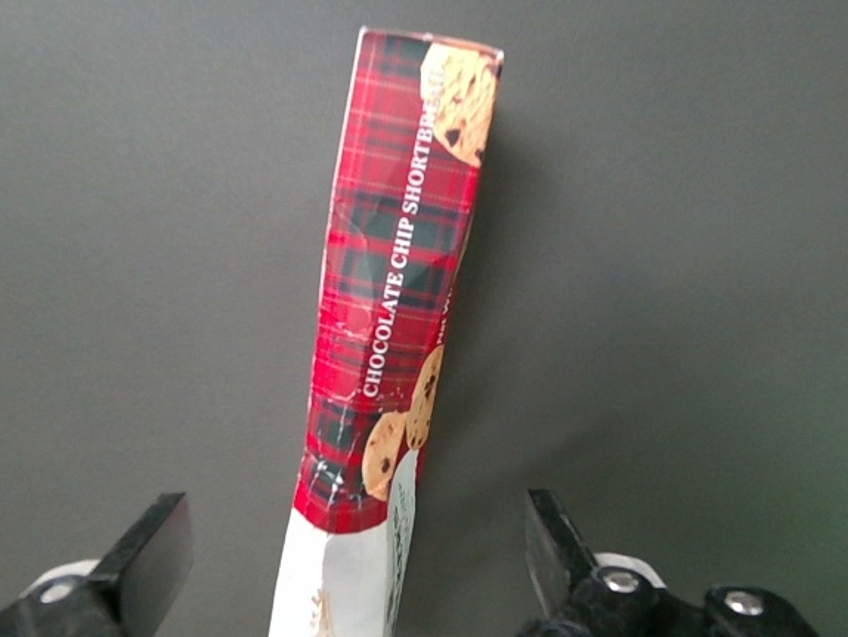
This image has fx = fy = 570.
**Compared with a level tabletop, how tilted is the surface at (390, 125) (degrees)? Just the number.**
12

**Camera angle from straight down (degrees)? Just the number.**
10

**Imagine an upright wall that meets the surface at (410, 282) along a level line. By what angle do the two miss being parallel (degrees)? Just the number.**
79

